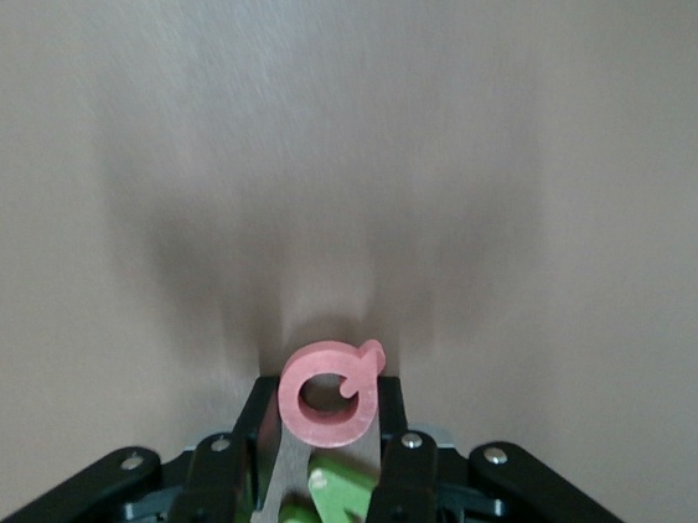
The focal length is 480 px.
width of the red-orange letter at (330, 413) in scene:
3 cm
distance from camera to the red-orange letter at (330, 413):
15 cm
